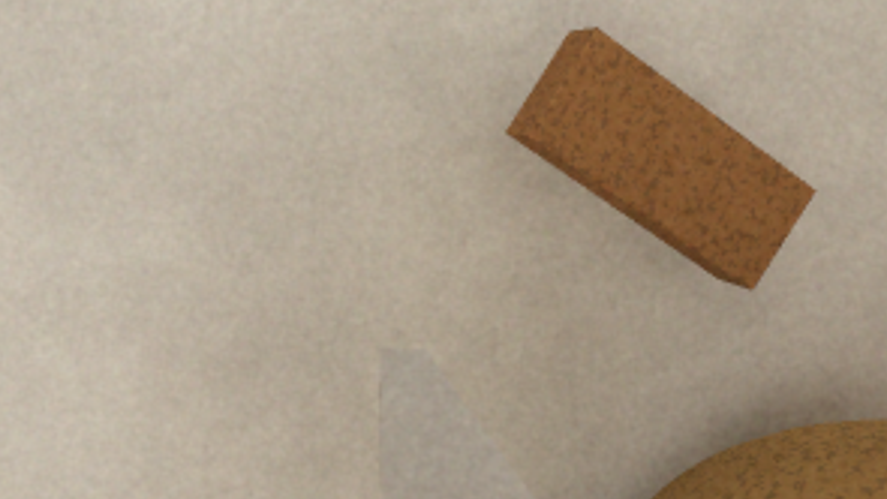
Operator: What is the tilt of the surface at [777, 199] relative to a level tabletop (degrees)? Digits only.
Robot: 0
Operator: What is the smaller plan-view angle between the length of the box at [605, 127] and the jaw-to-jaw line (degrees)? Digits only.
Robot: 32
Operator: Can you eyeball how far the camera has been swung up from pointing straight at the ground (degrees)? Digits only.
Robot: 19
